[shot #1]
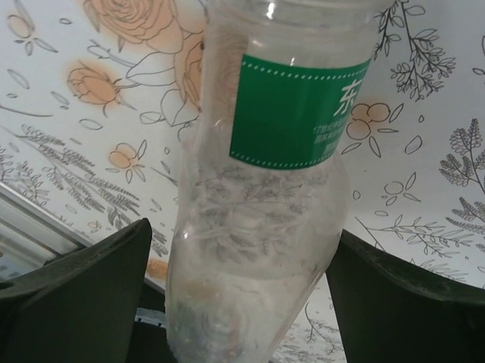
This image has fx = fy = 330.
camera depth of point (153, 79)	12.2 cm
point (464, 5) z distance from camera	9.2 cm
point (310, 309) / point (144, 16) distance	21.8 cm
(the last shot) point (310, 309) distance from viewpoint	24.2 cm
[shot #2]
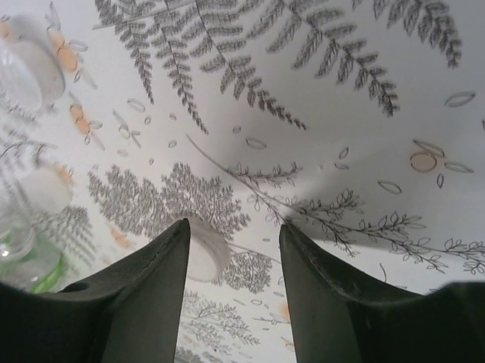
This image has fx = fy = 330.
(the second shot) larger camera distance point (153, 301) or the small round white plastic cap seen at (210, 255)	The small round white plastic cap seen at (210, 255)
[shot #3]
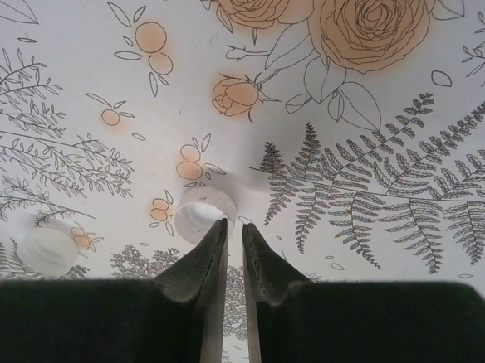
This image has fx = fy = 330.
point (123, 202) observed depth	17.7 cm
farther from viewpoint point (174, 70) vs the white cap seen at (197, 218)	The white cap seen at (197, 218)
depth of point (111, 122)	14.9 cm
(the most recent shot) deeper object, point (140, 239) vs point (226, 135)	Point (140, 239)
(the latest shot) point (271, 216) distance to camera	17.0 cm
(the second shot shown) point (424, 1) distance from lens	8.1 cm
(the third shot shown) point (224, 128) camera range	14.3 cm
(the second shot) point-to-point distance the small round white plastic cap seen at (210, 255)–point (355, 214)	9.5 cm
